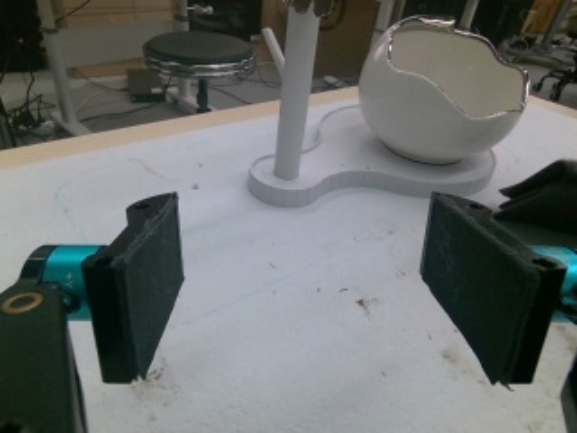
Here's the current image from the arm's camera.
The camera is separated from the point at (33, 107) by 168.2 centimeters.
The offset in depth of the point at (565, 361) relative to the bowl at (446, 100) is -7.8 centimeters.
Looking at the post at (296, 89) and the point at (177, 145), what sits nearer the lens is the post at (296, 89).
